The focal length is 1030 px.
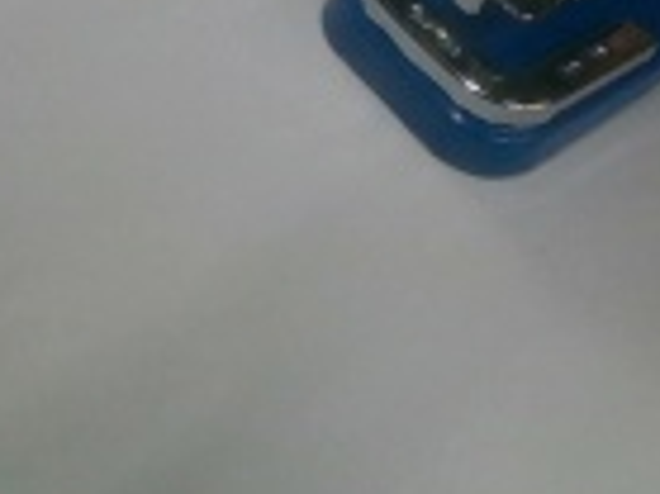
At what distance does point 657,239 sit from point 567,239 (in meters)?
0.019

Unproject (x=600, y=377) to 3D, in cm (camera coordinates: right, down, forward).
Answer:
(4.8, 2.3, 19.0)

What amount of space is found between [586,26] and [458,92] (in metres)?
0.036

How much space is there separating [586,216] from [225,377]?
0.267ft

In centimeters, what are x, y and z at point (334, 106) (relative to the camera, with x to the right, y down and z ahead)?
(0.1, -2.9, 21.0)

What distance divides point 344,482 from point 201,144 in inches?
2.73

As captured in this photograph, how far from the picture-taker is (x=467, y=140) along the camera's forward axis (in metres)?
0.203

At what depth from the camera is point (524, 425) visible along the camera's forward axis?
0.598 feet

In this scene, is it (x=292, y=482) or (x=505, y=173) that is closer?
(x=292, y=482)

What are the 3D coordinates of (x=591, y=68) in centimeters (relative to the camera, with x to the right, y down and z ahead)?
(5.2, -3.6, 20.9)

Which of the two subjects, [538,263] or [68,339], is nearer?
[68,339]

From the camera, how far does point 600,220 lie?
209 millimetres

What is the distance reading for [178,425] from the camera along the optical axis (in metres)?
0.169

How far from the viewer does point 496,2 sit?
20.4cm

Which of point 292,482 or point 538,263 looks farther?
point 538,263

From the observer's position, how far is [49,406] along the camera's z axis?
0.166 meters

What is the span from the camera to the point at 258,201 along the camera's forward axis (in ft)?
0.638

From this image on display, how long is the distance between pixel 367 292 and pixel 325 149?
0.106ft

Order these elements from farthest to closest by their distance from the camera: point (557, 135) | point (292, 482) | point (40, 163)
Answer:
point (557, 135) > point (40, 163) > point (292, 482)

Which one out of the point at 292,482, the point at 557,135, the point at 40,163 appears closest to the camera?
the point at 292,482

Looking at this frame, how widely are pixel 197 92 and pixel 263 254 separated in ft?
0.127

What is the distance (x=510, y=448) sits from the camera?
18.0cm

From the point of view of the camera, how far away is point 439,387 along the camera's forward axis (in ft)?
0.599
